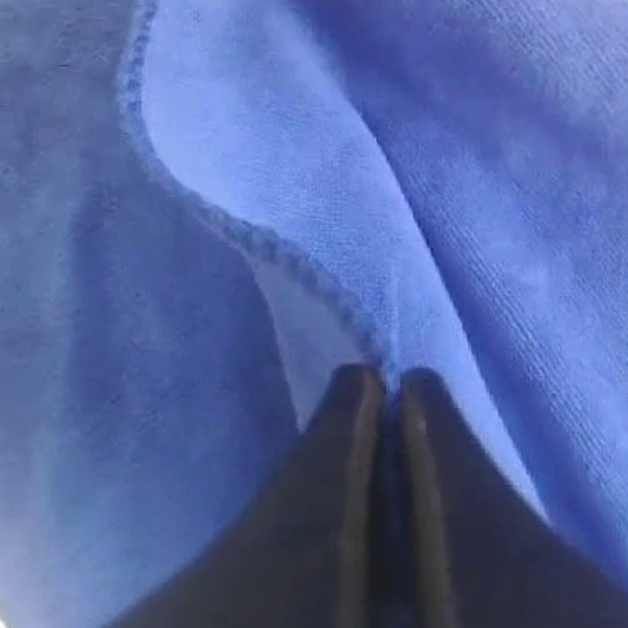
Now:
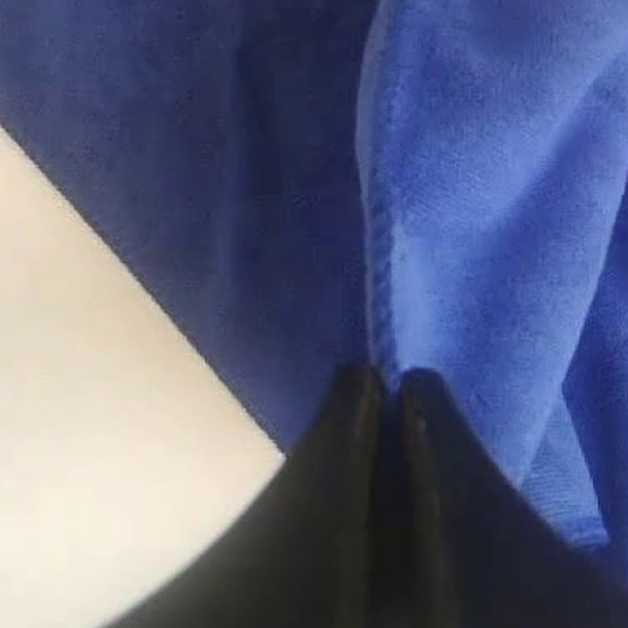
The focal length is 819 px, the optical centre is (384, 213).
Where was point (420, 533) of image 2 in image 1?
on the gripper
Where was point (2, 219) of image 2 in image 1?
out of view
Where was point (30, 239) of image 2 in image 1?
out of view
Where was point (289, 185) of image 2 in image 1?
[129, 403]
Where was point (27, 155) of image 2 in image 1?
out of view
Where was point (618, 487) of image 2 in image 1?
out of view
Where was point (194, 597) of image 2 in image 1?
on the gripper
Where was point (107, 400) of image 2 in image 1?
out of view
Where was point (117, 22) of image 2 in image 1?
out of view
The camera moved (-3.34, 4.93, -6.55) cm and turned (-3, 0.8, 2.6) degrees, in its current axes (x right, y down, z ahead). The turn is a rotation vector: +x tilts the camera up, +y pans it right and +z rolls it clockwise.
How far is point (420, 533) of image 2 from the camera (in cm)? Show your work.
Same point in image 1: it moves with the camera, so can't triangulate
Depth: about 7.8 cm
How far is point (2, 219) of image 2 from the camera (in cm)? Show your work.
Same point in image 1: out of view, so can't triangulate
Depth: about 29.1 cm
